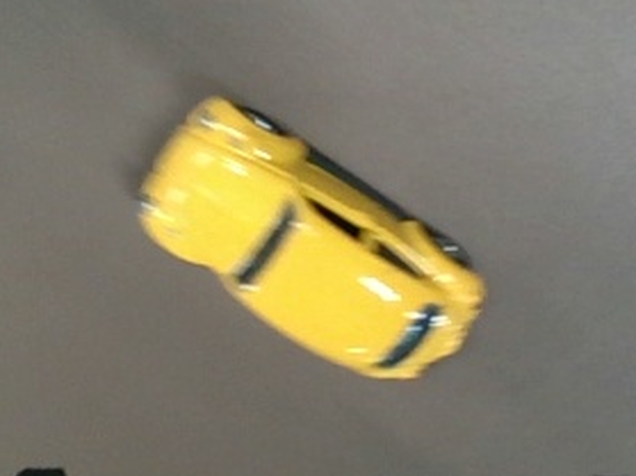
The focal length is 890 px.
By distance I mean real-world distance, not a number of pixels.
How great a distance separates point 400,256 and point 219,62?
0.255 feet

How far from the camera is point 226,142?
251 mm

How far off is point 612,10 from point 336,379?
14.6 centimetres

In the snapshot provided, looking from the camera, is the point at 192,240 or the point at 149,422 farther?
the point at 149,422

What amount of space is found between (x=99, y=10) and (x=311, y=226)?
0.09 metres

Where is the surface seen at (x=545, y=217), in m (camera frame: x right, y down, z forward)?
(0.071, -0.006, 0.271)

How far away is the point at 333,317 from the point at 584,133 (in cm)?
9.3

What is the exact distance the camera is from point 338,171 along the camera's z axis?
27.0 cm

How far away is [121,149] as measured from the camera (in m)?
0.27

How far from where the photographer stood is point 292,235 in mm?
255

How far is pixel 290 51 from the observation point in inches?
10.12

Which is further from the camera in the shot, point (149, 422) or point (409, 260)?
point (149, 422)

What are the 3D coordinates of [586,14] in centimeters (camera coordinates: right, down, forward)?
(7.8, -6.5, 24.7)

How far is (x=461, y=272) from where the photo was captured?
10.62 inches

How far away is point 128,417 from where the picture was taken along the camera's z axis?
1.004 feet

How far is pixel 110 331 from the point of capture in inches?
11.59

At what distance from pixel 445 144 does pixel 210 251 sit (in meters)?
0.08

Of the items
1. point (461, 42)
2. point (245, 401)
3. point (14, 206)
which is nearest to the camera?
point (461, 42)

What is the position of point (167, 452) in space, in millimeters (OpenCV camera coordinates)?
(-51, 73, 310)

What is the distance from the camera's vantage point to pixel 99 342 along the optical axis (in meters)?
0.30

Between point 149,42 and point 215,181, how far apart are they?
4.6 cm

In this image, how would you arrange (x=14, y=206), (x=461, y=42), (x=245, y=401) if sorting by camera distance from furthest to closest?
(x=245, y=401) → (x=14, y=206) → (x=461, y=42)
